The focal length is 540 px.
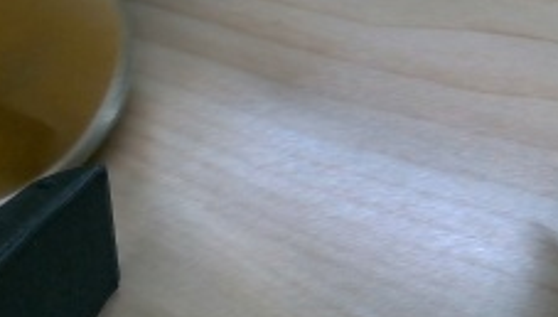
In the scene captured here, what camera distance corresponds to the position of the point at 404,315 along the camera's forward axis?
0.051 meters

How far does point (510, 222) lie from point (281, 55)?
0.107 ft

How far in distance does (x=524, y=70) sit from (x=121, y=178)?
49 millimetres

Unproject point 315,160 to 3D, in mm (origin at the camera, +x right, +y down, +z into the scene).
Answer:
(4, 0, 59)

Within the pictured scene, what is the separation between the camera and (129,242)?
2.20 inches

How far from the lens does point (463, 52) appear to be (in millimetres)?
65

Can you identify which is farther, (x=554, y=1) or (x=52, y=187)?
(x=554, y=1)

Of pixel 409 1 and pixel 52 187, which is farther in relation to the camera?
pixel 409 1

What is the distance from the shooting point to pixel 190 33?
0.221 feet

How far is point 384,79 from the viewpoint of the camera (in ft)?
0.208

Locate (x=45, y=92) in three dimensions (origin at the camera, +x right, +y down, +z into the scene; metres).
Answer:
(-0.022, -0.006, 0.051)

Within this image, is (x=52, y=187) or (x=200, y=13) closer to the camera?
(x=52, y=187)

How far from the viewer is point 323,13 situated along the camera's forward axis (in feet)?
0.223

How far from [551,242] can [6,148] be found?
5.5cm

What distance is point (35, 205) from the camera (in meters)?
0.040

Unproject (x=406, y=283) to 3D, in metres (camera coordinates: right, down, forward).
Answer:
(0.013, 0.012, 0.053)

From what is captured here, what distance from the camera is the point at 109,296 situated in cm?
5.2

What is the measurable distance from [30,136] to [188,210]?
17mm

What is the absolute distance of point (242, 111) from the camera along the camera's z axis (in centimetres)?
6.2

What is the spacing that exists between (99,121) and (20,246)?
2.4 cm

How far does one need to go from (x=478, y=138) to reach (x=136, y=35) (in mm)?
43
